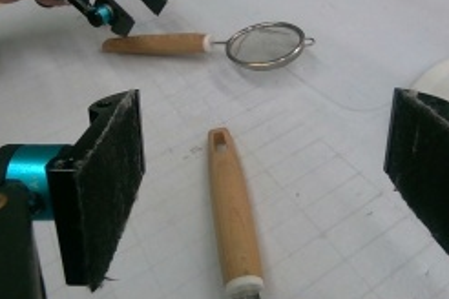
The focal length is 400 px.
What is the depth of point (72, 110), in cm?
35.4
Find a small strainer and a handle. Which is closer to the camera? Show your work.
Small strainer: pixel (269, 42), depth: about 37.0 cm
Handle: pixel (240, 261), depth: about 20.4 cm
Comparison: 20.4 < 37.0
Answer: handle
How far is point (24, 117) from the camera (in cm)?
35.6
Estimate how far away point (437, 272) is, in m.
0.205
